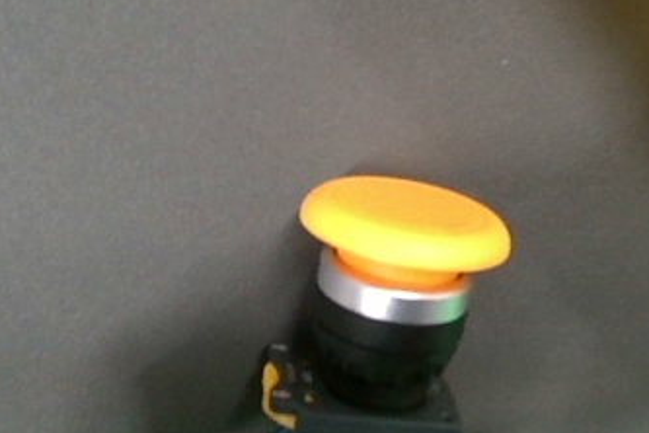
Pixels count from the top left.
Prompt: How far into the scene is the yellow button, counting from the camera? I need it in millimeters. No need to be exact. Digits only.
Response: 123

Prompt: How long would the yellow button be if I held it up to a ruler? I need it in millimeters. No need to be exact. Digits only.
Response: 37

